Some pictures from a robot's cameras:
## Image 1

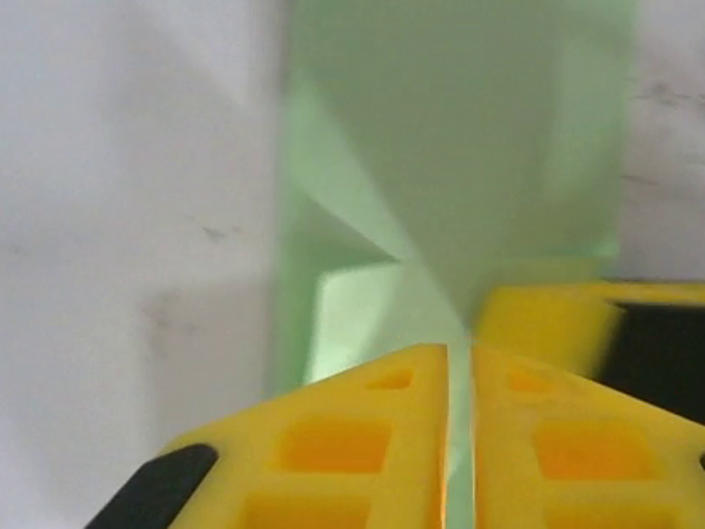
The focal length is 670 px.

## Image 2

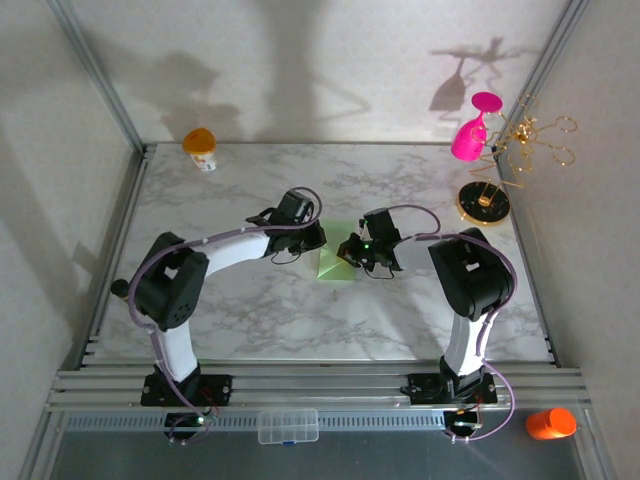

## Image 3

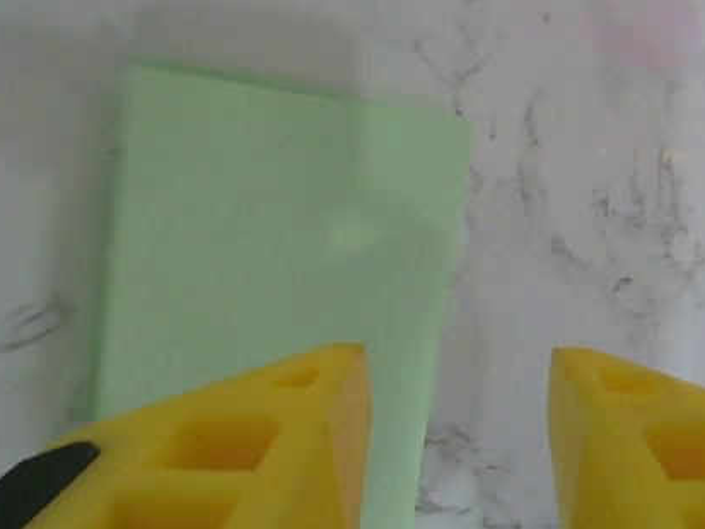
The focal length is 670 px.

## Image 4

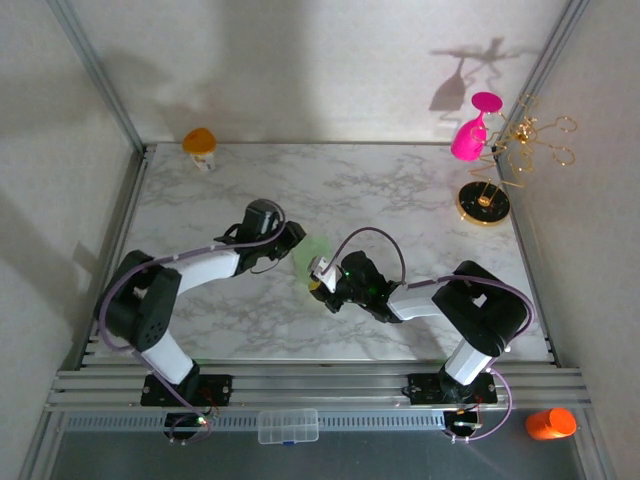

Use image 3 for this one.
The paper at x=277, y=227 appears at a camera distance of 156mm.
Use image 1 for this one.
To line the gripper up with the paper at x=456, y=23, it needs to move 2mm left.
